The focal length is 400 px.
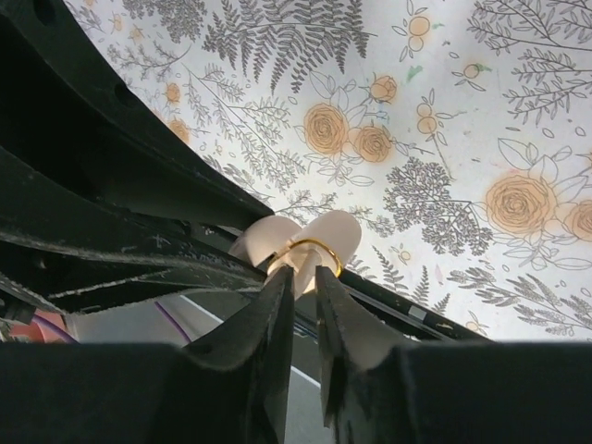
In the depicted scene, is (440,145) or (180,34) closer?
(440,145)

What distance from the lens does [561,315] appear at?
26.0 cm

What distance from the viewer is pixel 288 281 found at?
0.128m

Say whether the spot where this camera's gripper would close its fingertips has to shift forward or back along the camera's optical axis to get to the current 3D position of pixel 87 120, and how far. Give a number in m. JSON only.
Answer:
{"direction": "back", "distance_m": 0.020}

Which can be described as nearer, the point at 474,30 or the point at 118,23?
the point at 474,30

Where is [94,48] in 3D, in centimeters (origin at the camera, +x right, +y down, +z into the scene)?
(-6.3, -5.4, 12.7)

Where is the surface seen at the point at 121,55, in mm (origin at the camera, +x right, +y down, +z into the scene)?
(-181, -173, 420)

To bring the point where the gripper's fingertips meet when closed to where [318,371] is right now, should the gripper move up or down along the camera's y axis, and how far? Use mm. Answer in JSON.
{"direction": "down", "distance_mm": 138}

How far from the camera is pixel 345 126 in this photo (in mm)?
300

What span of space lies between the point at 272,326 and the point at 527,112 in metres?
0.216

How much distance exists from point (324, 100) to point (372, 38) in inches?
2.23

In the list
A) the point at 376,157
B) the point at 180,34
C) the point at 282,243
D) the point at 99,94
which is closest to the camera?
the point at 99,94

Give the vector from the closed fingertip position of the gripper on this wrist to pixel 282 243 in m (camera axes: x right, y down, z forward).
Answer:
(-0.008, -0.011, 0.008)

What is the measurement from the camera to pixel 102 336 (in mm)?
752

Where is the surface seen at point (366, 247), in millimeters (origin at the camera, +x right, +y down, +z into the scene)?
(59, 21, 330)

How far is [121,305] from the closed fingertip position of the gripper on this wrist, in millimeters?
77

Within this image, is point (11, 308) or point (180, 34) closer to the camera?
point (11, 308)

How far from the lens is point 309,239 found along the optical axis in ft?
0.528

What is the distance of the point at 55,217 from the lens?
0.357 ft

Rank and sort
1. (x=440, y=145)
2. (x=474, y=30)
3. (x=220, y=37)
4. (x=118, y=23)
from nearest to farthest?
(x=474, y=30) < (x=440, y=145) < (x=220, y=37) < (x=118, y=23)

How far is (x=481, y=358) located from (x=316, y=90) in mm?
293

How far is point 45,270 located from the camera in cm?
13.5

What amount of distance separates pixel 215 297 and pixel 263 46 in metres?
0.287

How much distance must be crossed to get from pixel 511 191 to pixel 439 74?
87mm

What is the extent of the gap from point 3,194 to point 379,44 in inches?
9.32

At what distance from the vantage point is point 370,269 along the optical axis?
33.7cm

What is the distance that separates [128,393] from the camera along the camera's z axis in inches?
1.23
